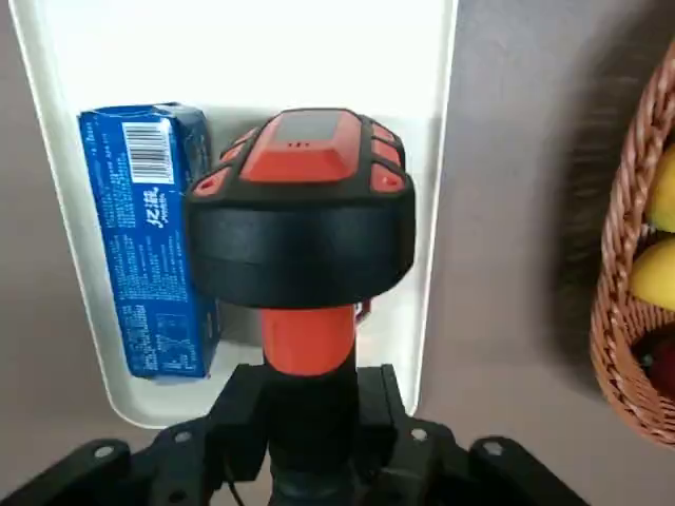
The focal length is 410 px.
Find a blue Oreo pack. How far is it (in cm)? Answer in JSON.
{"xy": [146, 152], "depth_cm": 22.4}
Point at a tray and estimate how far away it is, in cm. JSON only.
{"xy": [239, 60], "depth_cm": 25.7}
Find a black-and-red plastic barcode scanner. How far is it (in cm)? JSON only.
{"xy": [301, 221], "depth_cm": 8.2}
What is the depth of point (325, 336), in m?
0.105
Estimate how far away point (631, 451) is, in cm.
37.6
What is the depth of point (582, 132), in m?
0.271
